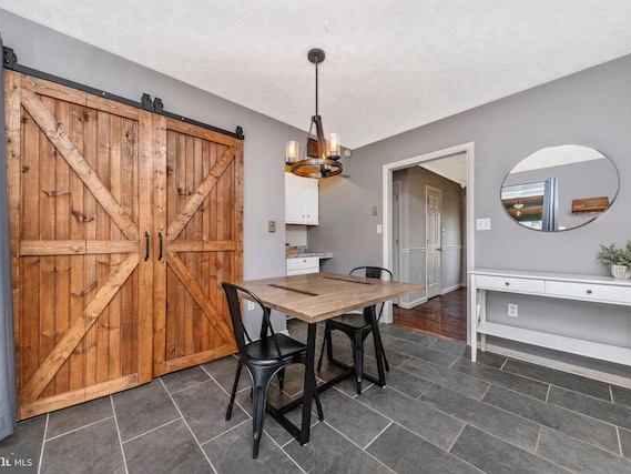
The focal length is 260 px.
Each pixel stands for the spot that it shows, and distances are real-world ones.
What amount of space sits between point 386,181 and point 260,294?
262 centimetres

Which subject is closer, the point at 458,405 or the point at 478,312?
the point at 458,405

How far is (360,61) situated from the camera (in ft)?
7.01

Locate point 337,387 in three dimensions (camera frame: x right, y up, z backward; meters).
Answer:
(0.17, -1.18, -2.05)

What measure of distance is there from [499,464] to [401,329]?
6.60 feet

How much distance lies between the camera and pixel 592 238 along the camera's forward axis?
2.18m

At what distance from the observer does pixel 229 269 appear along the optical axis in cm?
268

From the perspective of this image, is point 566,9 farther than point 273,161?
No

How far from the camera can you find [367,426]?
1621 mm

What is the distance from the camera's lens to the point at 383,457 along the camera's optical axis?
4.56 ft

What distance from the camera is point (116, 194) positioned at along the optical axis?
6.70 feet

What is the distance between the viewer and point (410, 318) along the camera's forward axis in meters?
3.81

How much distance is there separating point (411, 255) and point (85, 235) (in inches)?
165

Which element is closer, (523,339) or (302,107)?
(523,339)

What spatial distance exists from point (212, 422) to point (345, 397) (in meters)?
0.91

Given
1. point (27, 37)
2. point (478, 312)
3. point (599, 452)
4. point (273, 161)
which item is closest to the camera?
point (599, 452)

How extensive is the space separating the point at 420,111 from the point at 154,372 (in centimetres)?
365

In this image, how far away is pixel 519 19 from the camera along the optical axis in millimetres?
1727

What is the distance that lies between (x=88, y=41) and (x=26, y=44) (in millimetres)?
357

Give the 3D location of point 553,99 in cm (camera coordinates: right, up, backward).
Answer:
(213, 123, -235)

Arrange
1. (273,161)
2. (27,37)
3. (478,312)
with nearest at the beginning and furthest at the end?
(27,37) < (478,312) < (273,161)

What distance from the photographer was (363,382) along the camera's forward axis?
6.98 ft

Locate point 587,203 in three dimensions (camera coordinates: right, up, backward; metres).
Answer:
(2.26, 0.28, -2.19)
